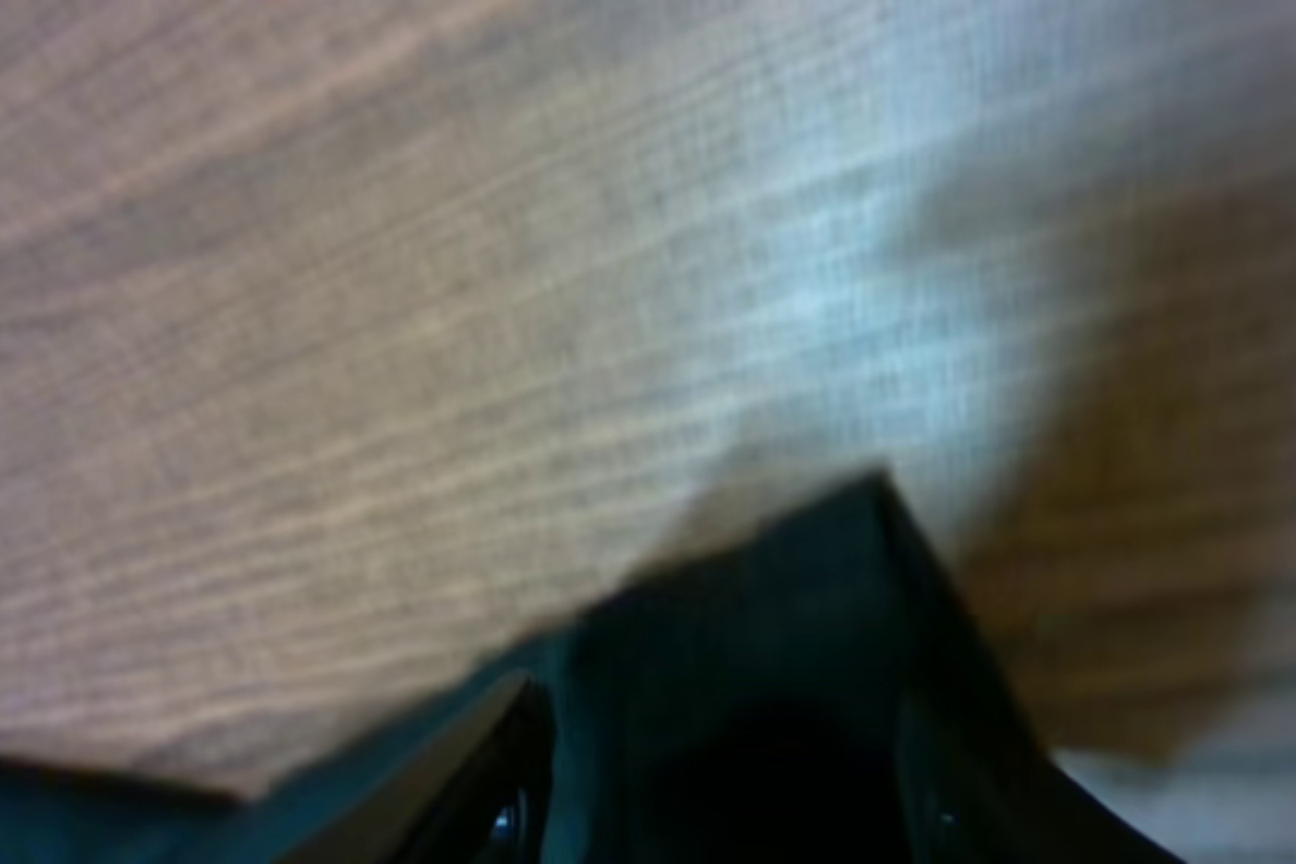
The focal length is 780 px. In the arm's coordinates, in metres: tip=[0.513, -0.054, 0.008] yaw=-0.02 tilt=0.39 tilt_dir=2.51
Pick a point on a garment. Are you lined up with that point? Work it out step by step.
Garment: pixel (774, 721)
Going straight down, the gripper lands at: (756, 657)
Error right in the picture ≈ 0.002 m
Error up in the picture ≈ -0.009 m
Picture right, in the arm's axes = (cos(yaw), sin(yaw)) = (cos(-0.02), sin(-0.02)) = (1.000, -0.020)
Picture up, in the arm's axes = (-sin(yaw), cos(yaw)) = (0.020, 1.000)
Move = error right * picture right + error up * picture up = 0.002 * (1.000, -0.020) + (-0.009) * (0.020, 1.000) = (0.002, -0.009) m
Target = tip + move = (0.513, -0.054) + (0.002, -0.009) = (0.515, -0.063) m
Length of the move = sqrt(0.002^2 + (-0.009)^2) = 0.009 m
Lined up (within 0.02 m)? 0.009 < 0.02, so yes
